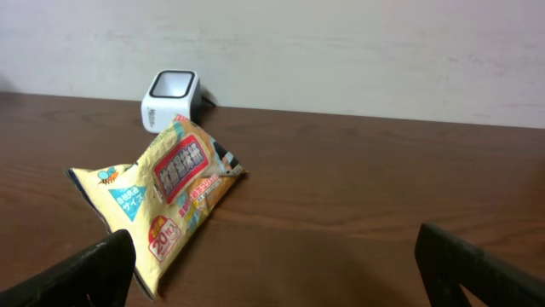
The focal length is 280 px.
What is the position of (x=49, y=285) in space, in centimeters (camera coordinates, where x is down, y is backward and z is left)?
(3.0, -6.2, 5.0)

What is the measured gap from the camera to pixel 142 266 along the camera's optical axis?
0.754 ft

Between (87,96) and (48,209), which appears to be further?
(87,96)

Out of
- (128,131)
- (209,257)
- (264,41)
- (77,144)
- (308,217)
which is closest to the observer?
(209,257)

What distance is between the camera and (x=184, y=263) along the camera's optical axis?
0.278 meters

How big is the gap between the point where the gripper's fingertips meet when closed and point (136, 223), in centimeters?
17.7

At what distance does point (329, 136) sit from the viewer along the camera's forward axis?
51.7cm

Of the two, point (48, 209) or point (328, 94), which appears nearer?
point (48, 209)

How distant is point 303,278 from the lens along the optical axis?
0.877ft

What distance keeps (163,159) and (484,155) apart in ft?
1.700

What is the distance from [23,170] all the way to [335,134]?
509 mm

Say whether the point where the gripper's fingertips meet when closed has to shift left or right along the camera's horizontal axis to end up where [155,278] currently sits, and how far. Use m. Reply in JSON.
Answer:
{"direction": "left", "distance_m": 0.097}

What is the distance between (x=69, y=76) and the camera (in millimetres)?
636

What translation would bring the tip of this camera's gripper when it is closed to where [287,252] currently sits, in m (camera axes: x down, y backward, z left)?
(0.072, -0.198, -0.019)

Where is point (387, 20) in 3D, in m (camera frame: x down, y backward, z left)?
(-0.247, -0.513, -0.220)

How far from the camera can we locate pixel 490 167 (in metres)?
0.442

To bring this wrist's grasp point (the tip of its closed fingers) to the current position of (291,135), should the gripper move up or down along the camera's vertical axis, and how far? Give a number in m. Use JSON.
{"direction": "up", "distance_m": 0.067}

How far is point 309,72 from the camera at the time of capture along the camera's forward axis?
22.70 inches

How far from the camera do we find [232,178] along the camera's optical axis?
36.5 centimetres

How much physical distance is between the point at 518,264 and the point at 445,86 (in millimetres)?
391

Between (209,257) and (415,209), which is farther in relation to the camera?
(415,209)

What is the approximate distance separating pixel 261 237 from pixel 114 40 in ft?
1.764

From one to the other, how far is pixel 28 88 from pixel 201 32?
467 millimetres

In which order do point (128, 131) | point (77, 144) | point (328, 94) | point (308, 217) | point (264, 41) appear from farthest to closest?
point (328, 94)
point (264, 41)
point (128, 131)
point (77, 144)
point (308, 217)

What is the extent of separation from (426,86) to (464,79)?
0.073 meters

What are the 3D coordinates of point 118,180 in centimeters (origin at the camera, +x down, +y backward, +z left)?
(2.4, -23.3, 12.8)

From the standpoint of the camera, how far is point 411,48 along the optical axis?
53.4 cm
